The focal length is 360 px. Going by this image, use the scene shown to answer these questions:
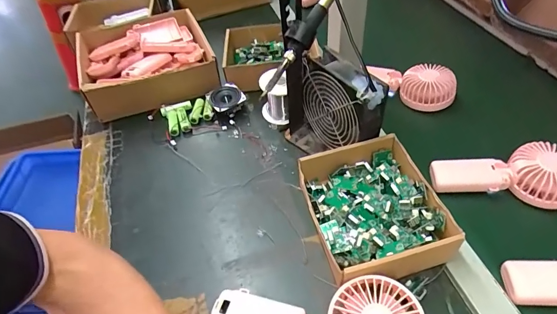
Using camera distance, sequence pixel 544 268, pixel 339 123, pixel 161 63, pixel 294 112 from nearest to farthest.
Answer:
1. pixel 544 268
2. pixel 339 123
3. pixel 294 112
4. pixel 161 63

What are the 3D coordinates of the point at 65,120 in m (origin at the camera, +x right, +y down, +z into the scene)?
(-0.726, -0.125, 1.307)

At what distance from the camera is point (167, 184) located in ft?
1.708

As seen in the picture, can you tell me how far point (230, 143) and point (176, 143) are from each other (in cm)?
8.1

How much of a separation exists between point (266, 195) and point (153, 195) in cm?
16.0

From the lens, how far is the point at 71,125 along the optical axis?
4.252 ft

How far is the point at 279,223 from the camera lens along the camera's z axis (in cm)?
45.5

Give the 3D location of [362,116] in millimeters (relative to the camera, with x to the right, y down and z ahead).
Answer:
(103, -49, 441)

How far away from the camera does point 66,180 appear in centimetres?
110.5

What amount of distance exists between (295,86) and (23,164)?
3.058 feet

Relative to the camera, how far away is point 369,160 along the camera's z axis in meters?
0.477

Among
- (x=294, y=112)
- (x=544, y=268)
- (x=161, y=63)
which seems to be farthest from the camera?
(x=161, y=63)

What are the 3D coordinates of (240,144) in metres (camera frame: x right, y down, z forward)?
(-0.056, -0.018, 0.549)

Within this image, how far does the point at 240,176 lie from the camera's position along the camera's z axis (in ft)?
1.668

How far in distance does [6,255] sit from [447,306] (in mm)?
387

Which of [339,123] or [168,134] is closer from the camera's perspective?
[339,123]

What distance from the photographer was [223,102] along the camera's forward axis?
58.4 centimetres

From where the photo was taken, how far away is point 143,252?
1.484 ft

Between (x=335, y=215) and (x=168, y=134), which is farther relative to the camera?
(x=168, y=134)

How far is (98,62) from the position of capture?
679 mm

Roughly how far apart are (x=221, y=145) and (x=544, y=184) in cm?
43.2

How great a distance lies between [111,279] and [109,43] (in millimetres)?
495
